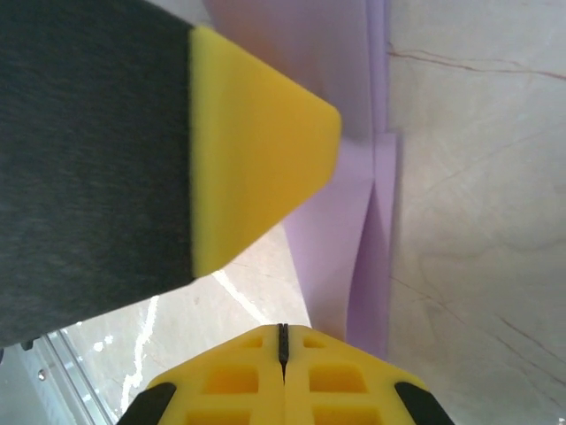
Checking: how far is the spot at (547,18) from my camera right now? 2.5 inches
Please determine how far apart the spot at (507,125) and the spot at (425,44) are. 1.0 inches
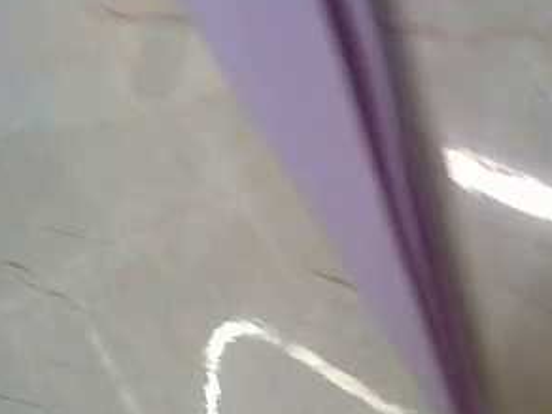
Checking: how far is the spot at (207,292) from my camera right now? 4.8 inches
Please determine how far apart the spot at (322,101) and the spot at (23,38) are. 2.7 inches
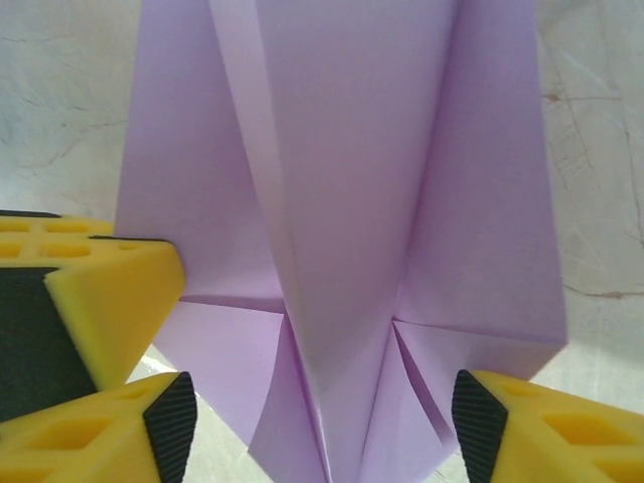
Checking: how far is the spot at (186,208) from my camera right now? 4.4 inches
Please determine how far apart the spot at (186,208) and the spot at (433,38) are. 3.0 inches
